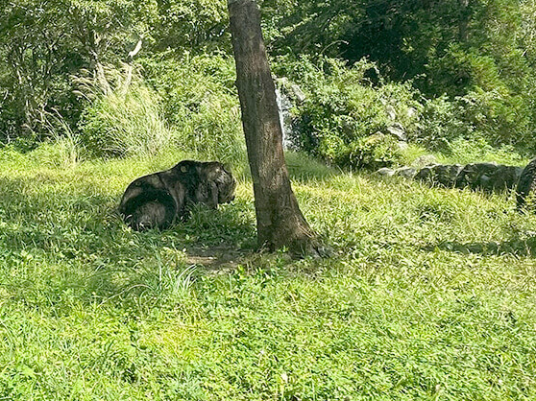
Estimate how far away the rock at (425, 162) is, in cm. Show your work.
Opposite edges: (410, 166), (435, 158)
Physical span ≈ 39.9 cm
Apparent span = sqrt((435 - 410)^2 + (166 - 158)^2) = 26 px
Focal length ≈ 650 px
Depth = focal length * physical span / apparent span = 650 * 39.9 / 26 = 997.5 cm
